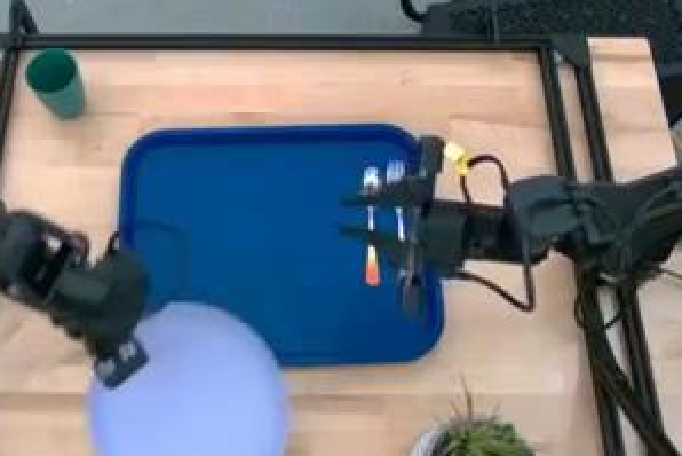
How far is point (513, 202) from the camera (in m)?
0.667
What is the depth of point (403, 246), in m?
0.724
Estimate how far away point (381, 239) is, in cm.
72.5
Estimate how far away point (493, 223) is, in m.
0.708
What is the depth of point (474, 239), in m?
0.707
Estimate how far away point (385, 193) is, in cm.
72.3
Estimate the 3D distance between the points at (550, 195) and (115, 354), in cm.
47.0
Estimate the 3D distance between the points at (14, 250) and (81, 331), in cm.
16.5
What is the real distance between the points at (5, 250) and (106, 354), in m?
0.181
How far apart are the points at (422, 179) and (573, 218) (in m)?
0.143
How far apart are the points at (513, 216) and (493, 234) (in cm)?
4.5
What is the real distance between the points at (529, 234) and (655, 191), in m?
0.150
